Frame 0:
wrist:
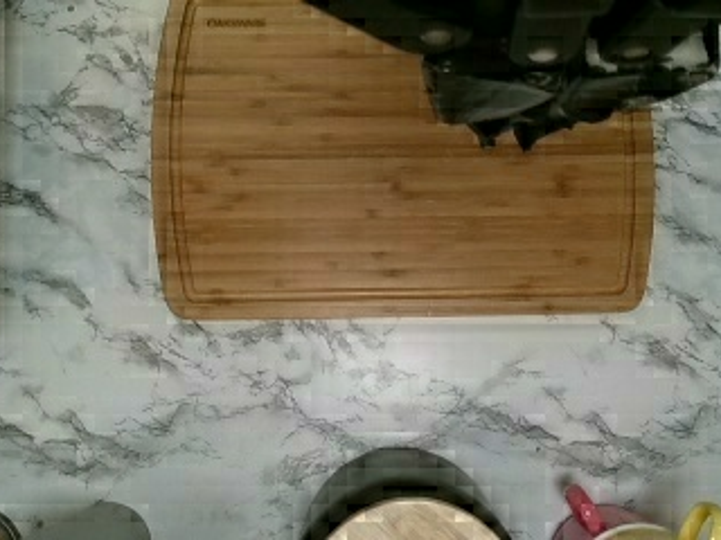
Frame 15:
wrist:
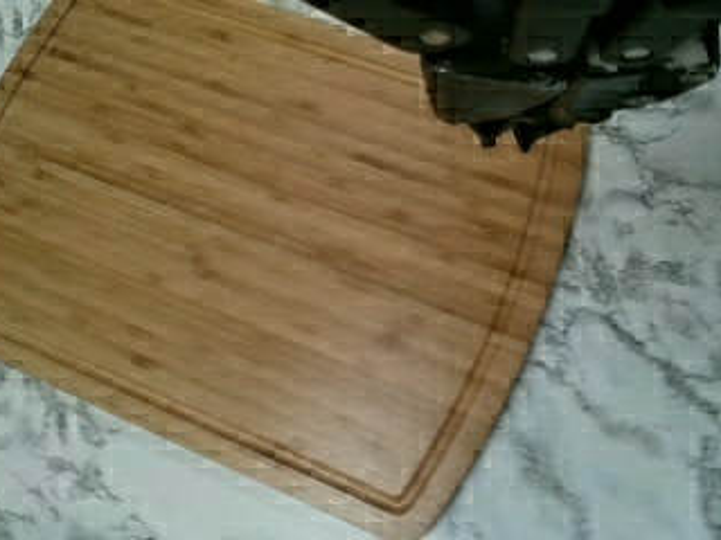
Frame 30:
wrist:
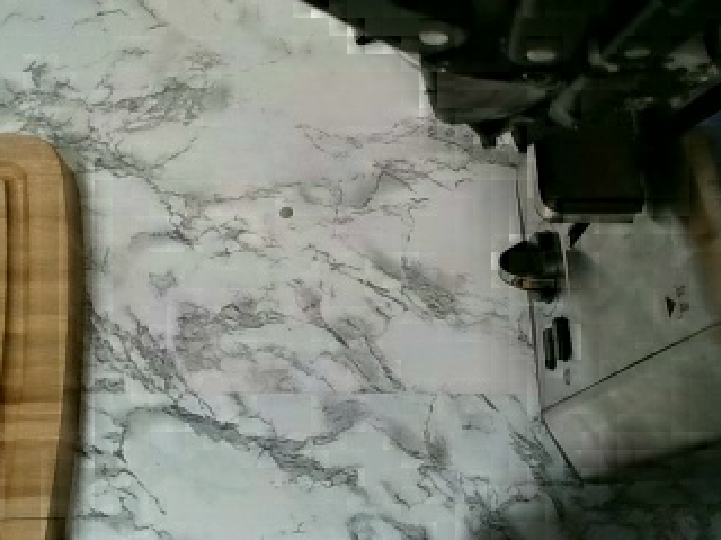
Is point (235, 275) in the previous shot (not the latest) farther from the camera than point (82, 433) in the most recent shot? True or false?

True

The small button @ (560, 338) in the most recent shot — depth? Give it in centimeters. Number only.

25.0

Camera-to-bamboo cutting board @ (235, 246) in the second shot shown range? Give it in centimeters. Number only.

45.8

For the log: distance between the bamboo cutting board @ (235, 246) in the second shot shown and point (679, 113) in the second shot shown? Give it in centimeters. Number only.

30.3

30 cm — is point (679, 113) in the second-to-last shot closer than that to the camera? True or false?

False

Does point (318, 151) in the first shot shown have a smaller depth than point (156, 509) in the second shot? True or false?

False

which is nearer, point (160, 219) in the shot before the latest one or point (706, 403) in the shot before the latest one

point (706, 403) in the shot before the latest one

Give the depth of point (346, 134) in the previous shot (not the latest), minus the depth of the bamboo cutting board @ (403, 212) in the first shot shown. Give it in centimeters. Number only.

-11.6

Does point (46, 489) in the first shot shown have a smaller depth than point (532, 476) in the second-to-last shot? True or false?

False

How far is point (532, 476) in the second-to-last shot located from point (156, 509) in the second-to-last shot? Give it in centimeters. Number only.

23.6

